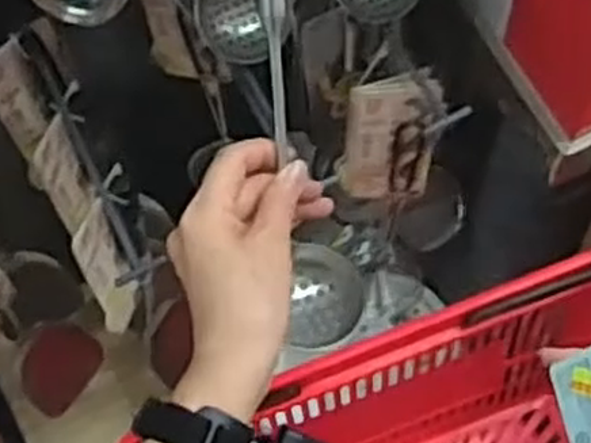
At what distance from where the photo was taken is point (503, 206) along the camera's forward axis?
1020 mm

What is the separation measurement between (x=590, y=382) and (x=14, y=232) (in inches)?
31.04

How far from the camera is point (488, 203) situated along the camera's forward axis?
103.4 centimetres

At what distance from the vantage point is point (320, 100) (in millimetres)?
901

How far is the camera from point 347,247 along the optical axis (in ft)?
3.351

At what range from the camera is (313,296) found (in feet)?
1.912

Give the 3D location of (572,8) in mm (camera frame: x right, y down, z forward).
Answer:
(186, -140, 678)

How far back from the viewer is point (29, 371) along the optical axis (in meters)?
0.979

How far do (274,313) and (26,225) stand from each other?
2.251ft

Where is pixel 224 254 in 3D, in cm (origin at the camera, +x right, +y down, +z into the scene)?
(-3.5, 1.7, 48.6)

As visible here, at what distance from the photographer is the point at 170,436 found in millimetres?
465

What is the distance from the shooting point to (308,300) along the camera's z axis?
582 millimetres

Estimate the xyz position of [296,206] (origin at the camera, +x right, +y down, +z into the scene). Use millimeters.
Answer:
(0, -7, 552)

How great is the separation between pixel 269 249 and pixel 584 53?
0.302m

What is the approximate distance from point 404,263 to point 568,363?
545mm

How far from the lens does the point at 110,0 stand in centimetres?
70.9

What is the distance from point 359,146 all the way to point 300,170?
275 millimetres
